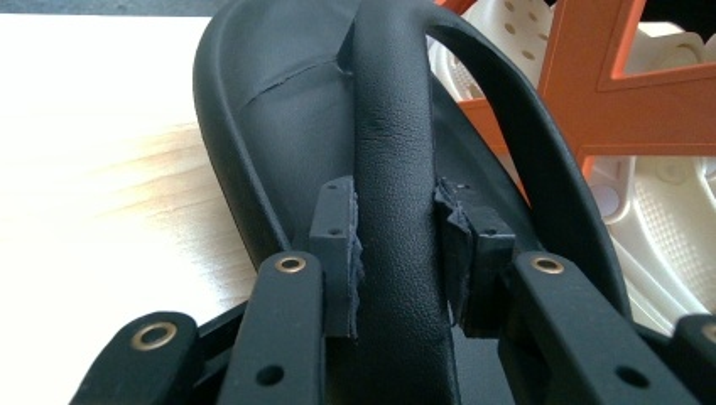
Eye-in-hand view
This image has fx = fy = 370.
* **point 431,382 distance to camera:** 8.4 centimeters
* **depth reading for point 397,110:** 11.2 centimeters
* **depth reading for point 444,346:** 8.6 centimeters
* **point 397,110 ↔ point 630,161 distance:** 12.8 centimeters
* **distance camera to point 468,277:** 7.9 centimeters
